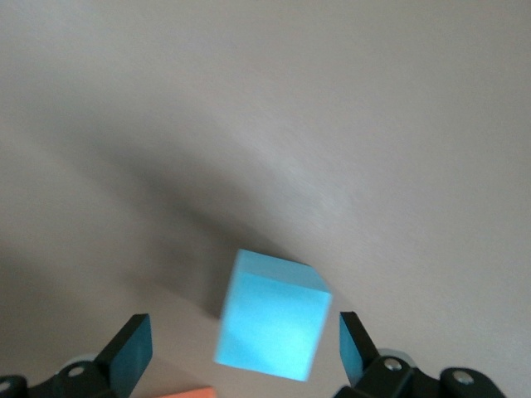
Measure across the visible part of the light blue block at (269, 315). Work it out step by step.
True size ≈ 6.0 cm
Edge pixels: (224, 304), (322, 328)
Size in pixels = √((322 - 224)² + (328 - 304)²) = 101 px
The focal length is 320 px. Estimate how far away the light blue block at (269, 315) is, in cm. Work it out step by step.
Depth = focal length × true size / size in pixels = 320 × 6.0 / 101 = 19.0 cm
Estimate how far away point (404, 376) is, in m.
0.10
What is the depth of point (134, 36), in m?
0.23
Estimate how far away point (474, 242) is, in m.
0.26
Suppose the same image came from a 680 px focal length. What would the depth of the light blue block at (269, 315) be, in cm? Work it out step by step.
Depth = focal length × true size / size in pixels = 680 × 6.0 / 101 = 40.4 cm
